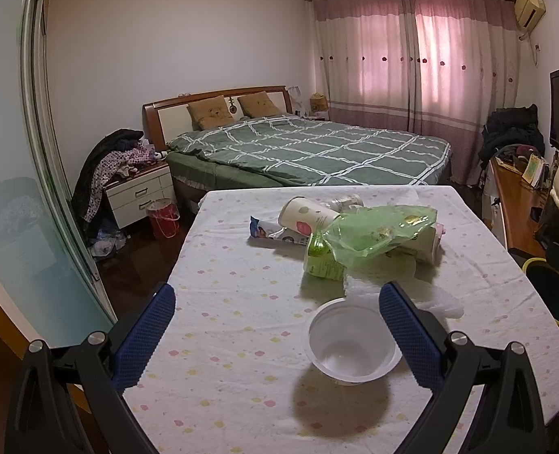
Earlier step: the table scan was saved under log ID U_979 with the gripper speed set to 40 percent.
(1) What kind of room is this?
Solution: A bedroom.
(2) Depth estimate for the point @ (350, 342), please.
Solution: Roughly 25.4 centimetres from the viewpoint.
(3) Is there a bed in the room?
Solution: Yes, there is a bed at the back of the room.
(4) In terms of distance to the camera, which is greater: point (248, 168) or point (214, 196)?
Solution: Point (248, 168), by depth.
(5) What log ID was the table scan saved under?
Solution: The table scan was saved under log ID U_979.
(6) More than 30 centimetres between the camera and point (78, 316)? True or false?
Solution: true
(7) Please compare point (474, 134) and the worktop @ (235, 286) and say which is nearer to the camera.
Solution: The worktop @ (235, 286) is closest.
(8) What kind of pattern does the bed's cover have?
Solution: The green cover has a criss-cross pattern of pale lines that form diamond shapes.
